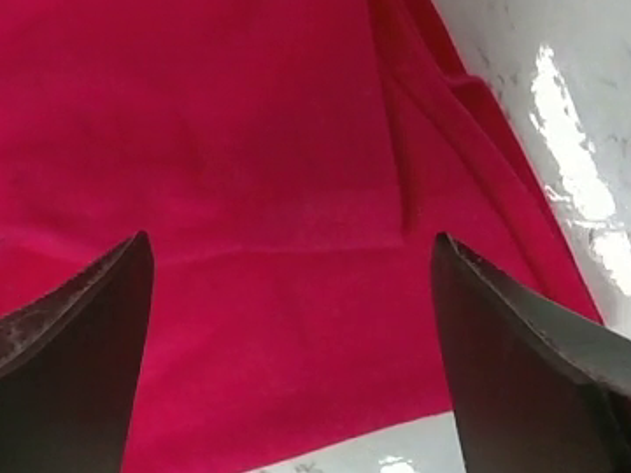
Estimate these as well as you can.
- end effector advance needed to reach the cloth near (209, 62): 0.05 m
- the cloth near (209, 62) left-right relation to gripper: left
